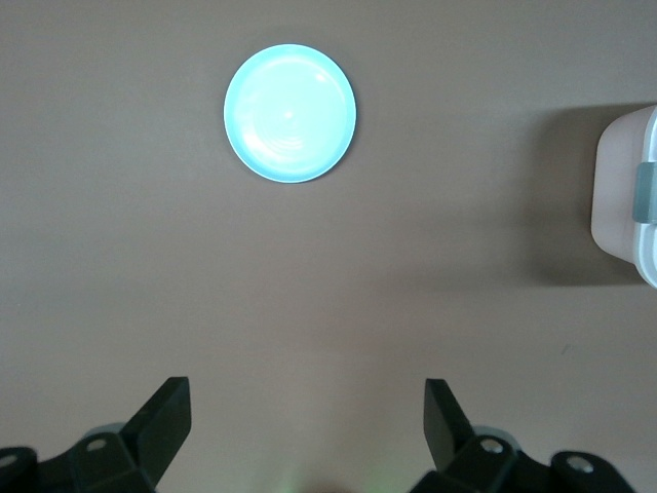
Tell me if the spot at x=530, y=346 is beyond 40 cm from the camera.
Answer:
Yes
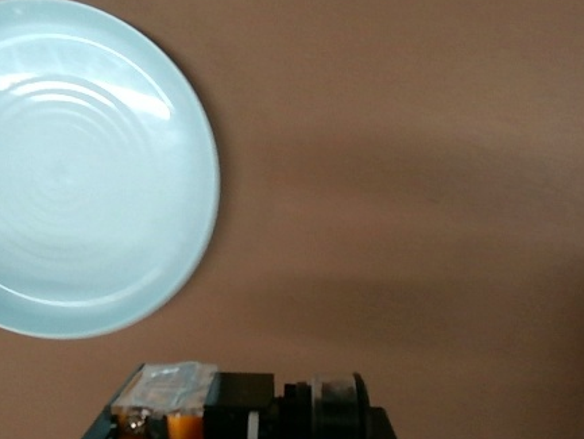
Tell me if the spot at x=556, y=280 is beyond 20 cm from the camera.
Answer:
Yes
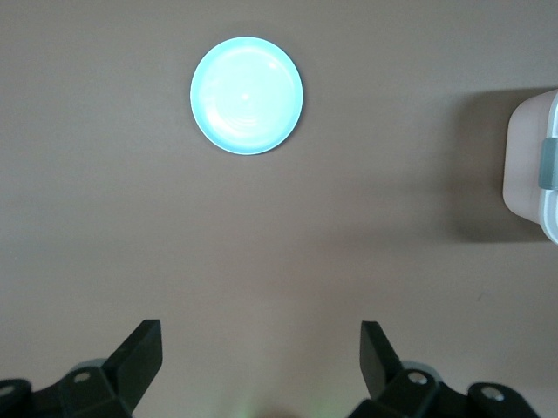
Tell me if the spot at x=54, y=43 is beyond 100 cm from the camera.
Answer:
No
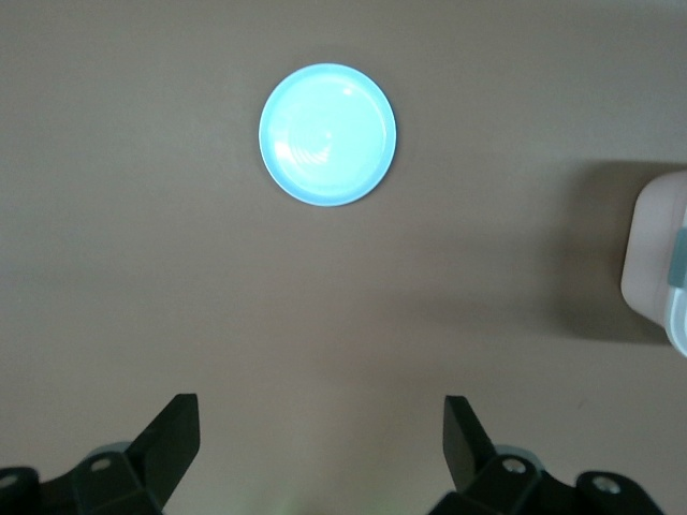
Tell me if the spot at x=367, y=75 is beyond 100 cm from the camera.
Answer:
No
